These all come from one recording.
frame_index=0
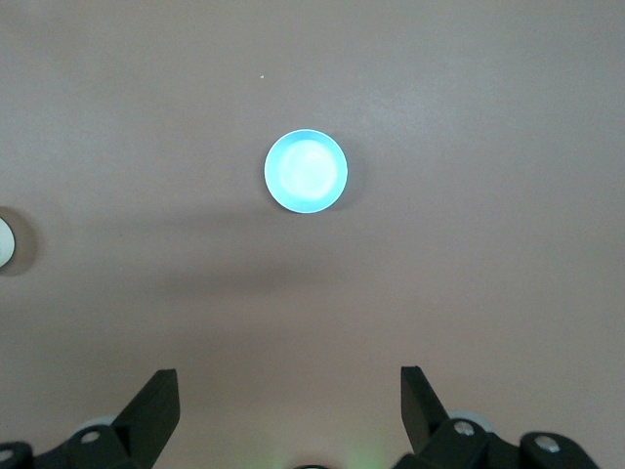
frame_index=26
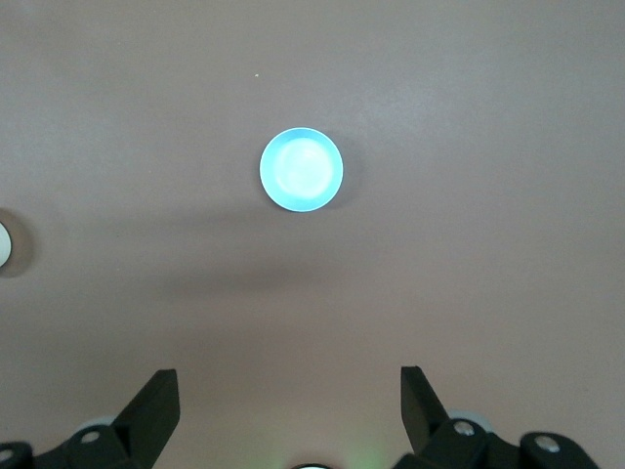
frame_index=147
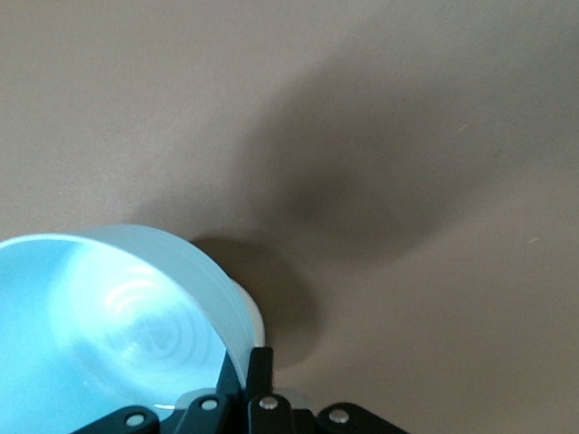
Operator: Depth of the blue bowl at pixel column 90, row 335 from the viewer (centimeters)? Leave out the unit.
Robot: 18.3
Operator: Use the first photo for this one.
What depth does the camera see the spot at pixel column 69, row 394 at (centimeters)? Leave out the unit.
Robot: 69.5
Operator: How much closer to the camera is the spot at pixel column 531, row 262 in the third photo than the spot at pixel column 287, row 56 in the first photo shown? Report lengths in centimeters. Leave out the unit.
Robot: 31.1
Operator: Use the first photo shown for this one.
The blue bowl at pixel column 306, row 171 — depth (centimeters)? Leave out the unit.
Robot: 58.6
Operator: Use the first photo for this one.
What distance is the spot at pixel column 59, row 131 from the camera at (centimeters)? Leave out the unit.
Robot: 59.3
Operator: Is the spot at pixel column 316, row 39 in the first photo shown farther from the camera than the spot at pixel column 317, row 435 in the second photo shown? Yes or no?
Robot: No
